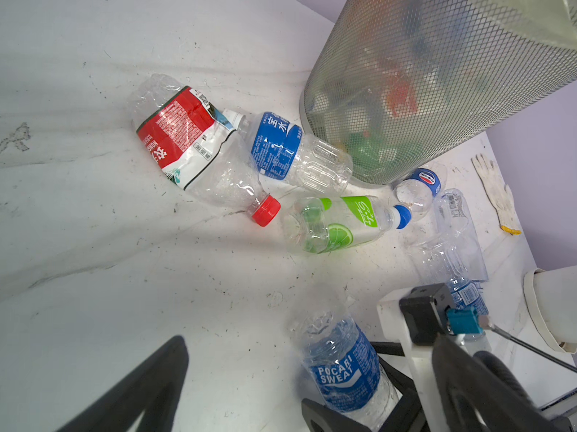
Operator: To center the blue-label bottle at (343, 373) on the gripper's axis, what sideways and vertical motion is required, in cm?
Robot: right 2.9, down 12.6
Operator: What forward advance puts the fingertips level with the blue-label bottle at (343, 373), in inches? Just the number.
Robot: 2.8
